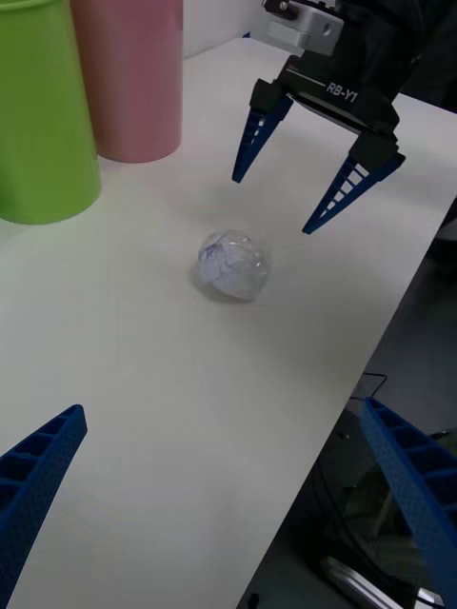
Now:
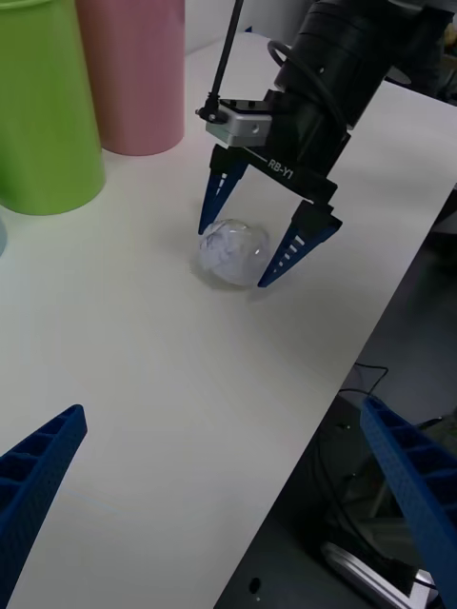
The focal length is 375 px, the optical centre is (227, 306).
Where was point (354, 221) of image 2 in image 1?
[357, 230]
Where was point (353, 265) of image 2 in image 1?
[356, 277]
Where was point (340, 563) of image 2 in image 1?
[341, 579]
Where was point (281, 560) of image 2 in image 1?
[280, 574]
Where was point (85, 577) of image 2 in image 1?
out of view
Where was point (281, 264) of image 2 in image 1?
moved
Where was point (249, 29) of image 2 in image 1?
[247, 35]
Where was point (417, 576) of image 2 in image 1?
[419, 593]
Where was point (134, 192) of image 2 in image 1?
[131, 200]
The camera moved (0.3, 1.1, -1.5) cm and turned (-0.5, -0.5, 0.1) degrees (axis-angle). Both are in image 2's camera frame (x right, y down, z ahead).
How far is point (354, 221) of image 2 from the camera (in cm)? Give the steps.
Same point in image 1: (357, 230)
Lens distortion: small
Without the rotation = (357, 230) rotated by (0.5, 0.5, -0.1) degrees = (361, 226)
Parallax in x = 361 - 354 = 7 px, too small to triangulate
Estimated depth: about 52.6 cm
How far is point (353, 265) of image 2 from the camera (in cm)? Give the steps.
Same point in image 1: (356, 277)
Lens distortion: small
Without the rotation = (356, 277) rotated by (0.5, 0.5, -0.1) degrees = (360, 273)
Parallax in y = 273 - 265 = 8 px, too small to triangulate
Estimated depth: about 47.3 cm
